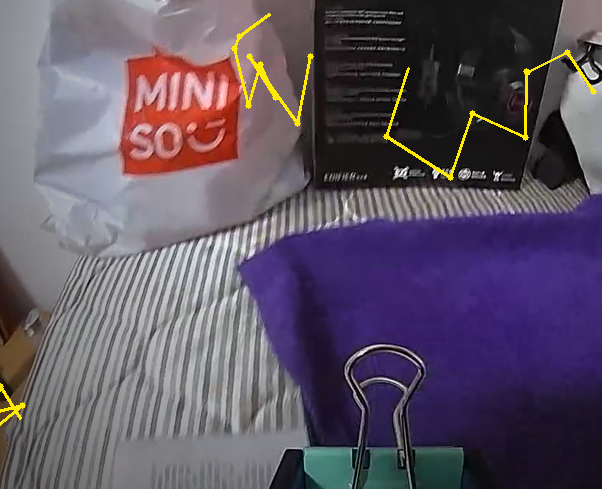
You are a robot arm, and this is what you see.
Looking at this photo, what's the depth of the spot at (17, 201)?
The camera is 519 mm from the spot at (17, 201).
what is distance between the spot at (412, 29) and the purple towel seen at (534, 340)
Estimated: 261 mm.
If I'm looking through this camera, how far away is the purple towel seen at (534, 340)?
It's about 255 mm away.
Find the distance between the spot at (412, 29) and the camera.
That's 329 mm.
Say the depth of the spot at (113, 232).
I'd say 355 mm.
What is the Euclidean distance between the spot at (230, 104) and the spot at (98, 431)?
That's roughly 223 mm.
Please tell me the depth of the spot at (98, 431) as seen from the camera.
It's 239 mm away.
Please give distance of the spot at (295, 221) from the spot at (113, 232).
approx 158 mm
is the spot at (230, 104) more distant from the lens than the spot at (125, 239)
nope
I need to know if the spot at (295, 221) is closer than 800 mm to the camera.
yep
